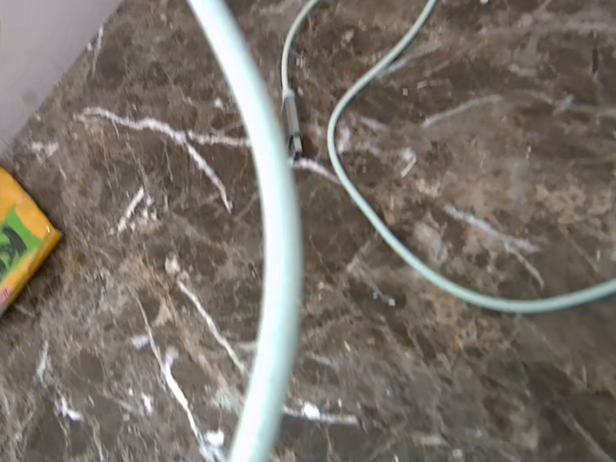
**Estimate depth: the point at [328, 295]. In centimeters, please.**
around 27.1 centimeters

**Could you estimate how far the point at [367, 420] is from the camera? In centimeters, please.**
around 23.6 centimeters

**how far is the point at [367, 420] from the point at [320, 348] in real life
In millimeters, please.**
around 42 millimeters

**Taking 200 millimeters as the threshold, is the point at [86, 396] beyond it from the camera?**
yes

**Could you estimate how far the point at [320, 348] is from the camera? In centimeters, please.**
around 25.8 centimeters

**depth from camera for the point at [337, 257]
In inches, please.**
around 11.1 inches

